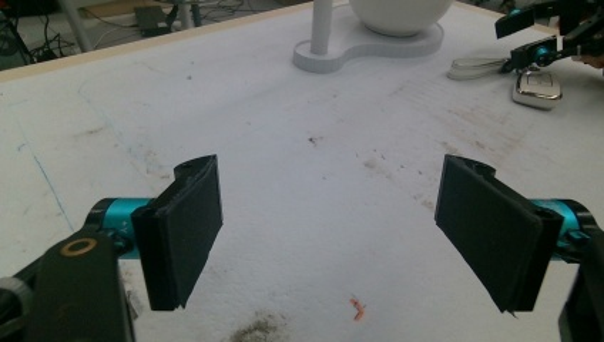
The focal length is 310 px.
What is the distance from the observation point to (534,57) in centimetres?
32.9

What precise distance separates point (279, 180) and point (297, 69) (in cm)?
17.6

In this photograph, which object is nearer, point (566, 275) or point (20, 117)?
point (566, 275)

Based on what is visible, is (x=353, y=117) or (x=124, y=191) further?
(x=353, y=117)

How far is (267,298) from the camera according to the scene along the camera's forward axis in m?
0.161

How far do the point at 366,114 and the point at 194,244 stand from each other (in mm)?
238

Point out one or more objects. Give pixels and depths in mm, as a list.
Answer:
- fob [536,89]: 318 mm

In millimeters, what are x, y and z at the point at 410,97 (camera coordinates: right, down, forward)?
(113, -76, 319)

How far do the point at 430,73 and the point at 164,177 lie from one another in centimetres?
31.2

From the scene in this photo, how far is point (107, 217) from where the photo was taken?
7.8 cm

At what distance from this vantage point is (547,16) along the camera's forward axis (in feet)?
1.204

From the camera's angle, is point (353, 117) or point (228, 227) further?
point (353, 117)

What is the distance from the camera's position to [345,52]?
35.7cm

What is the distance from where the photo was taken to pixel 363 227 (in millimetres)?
198

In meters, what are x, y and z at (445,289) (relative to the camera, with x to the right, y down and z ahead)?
(0.079, 0.066, 0.170)

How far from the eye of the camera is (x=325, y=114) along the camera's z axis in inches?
11.24

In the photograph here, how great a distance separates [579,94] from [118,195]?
0.473 meters

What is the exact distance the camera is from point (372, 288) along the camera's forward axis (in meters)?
0.169
